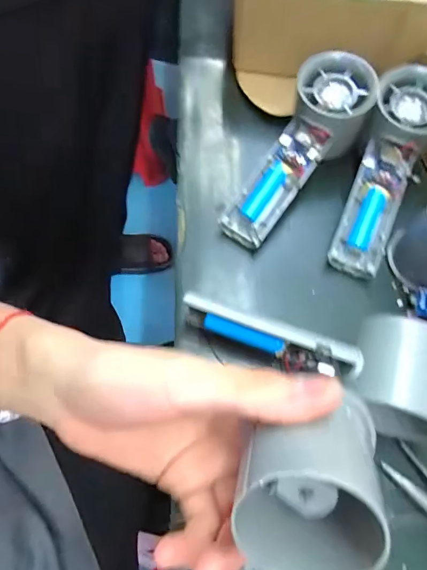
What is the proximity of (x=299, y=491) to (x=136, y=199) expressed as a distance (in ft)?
3.793

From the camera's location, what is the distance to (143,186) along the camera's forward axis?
119.4 centimetres

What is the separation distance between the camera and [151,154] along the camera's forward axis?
109.1 centimetres

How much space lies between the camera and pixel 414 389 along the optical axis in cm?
20.3

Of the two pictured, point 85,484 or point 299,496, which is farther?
point 85,484

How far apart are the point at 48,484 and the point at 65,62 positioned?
38.6 centimetres

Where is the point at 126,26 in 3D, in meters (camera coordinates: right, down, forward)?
(-0.073, -0.216, 0.331)

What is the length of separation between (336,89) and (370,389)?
22.5cm

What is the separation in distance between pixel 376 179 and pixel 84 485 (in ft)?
1.315

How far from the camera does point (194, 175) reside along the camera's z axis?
317mm

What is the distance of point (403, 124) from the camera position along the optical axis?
0.941 feet

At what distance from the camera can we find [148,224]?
49.80 inches

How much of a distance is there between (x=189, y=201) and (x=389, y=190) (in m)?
0.150

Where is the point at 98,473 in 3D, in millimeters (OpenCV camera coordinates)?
(-120, 196, 413)

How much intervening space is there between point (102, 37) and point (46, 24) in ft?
0.150

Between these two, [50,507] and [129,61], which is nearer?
[50,507]

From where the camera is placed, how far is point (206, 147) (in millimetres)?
330

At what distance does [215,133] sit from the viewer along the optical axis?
33.8 centimetres

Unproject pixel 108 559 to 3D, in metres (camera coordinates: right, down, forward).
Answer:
(-0.104, 0.272, 0.393)

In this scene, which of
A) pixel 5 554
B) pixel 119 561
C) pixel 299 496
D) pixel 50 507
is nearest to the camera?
pixel 299 496

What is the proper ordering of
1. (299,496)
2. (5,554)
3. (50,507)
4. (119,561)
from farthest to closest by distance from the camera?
(119,561) > (50,507) > (5,554) > (299,496)

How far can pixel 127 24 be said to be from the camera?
1.076 ft

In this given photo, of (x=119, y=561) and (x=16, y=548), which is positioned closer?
(x=16, y=548)
